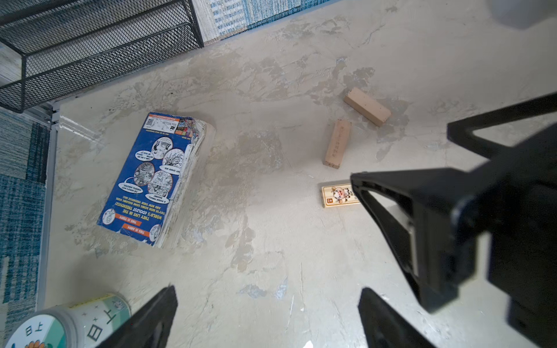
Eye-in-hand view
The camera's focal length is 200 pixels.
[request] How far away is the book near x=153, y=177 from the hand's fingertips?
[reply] 28.7 centimeters
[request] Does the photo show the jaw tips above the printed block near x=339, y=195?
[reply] no
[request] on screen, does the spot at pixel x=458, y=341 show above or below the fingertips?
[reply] below
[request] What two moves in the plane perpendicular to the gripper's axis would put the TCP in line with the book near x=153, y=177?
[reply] 17.8 centimeters to the left, 6.6 centimeters down
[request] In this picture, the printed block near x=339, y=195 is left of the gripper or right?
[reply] right
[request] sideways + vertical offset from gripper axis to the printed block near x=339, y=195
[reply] 10.8 centimeters to the right, 7.4 centimeters down
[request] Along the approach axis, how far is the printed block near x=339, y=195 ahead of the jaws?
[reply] 17.6 centimeters
